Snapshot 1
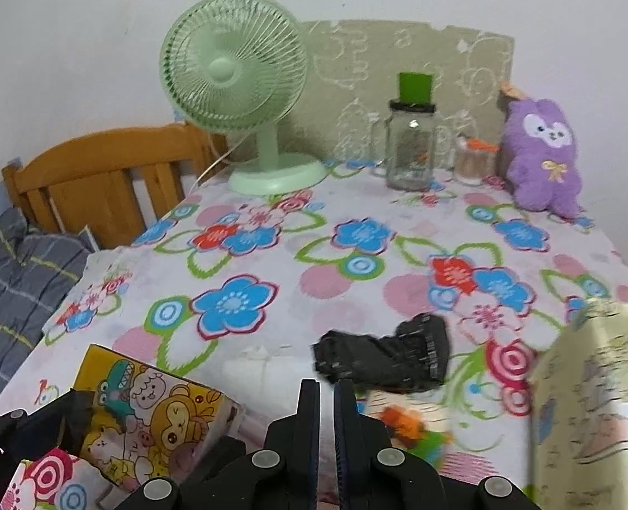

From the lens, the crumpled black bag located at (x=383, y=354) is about 21.1 centimetres away.
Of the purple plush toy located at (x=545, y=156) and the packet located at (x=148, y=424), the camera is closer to the packet.
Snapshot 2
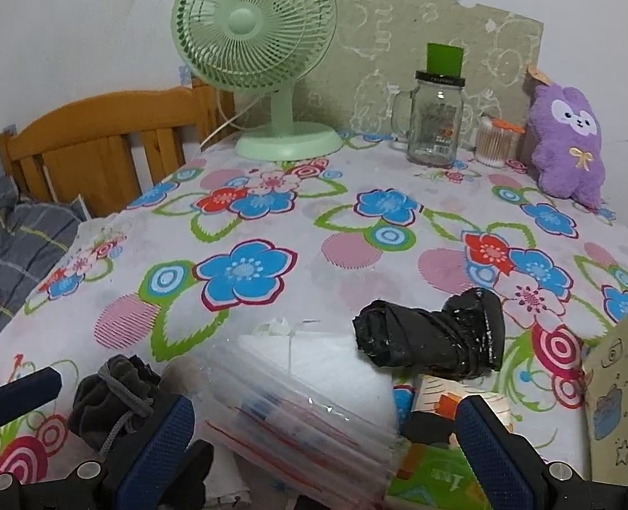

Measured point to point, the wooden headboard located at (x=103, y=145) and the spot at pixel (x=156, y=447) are 87.6 centimetres apart.
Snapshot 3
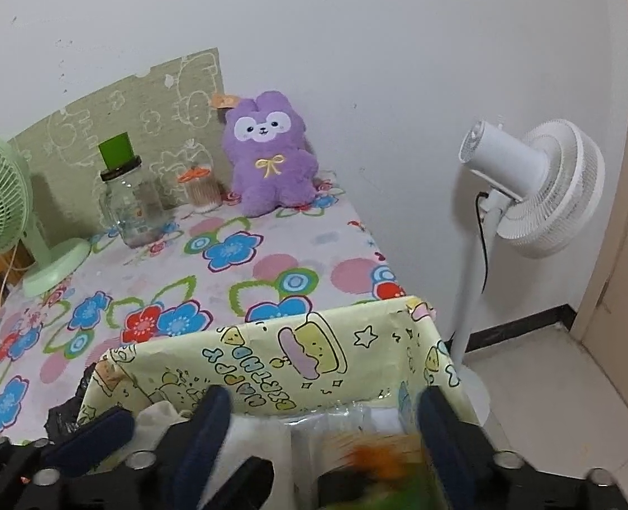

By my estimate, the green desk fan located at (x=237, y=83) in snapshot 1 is 40.9 centimetres from the camera.
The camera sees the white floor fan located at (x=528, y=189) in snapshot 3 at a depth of 53.0 centimetres.
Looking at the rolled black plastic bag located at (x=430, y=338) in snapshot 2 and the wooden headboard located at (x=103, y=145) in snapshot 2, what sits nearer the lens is the rolled black plastic bag.
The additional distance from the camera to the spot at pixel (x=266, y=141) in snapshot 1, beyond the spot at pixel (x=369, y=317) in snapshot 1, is 26.1 centimetres.
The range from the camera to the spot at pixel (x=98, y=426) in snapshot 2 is 13.6 centimetres.
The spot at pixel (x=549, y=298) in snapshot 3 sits 102.0 centimetres from the camera.
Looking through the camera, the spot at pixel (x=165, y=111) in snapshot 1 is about 68.5 centimetres away.
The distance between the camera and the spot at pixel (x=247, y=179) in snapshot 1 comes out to 55.6 centimetres.
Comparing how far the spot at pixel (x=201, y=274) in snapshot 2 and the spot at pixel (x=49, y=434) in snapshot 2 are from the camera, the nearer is the spot at pixel (x=49, y=434) in snapshot 2.
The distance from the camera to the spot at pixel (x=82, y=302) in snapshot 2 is 25.5 centimetres.
